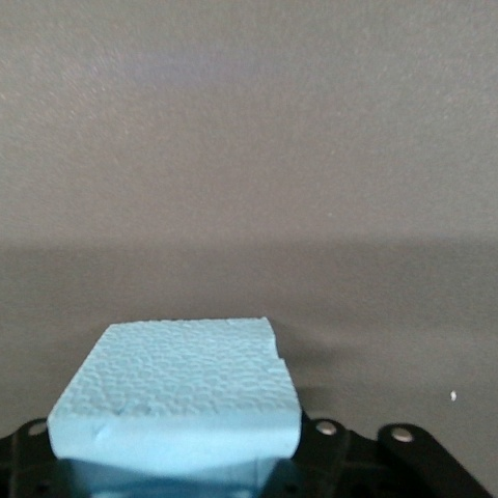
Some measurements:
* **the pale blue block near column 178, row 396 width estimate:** 60 millimeters
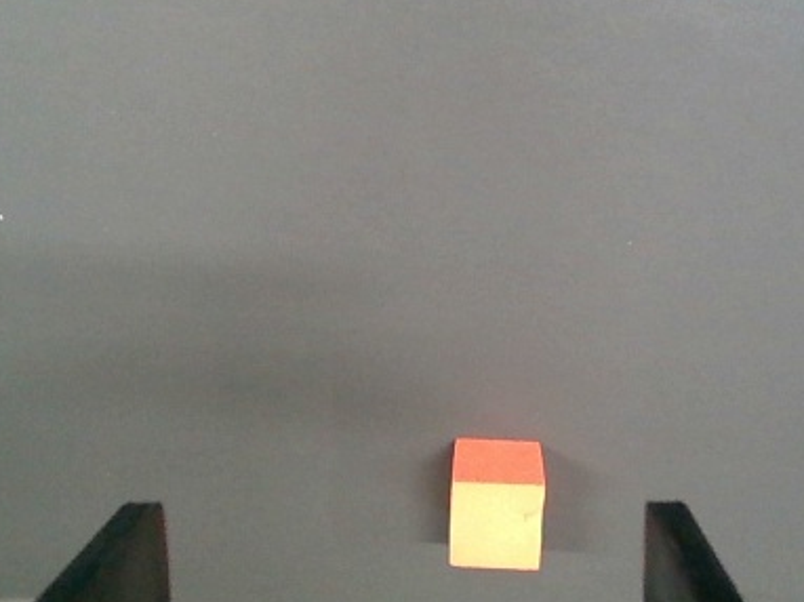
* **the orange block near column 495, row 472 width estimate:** 59 millimeters
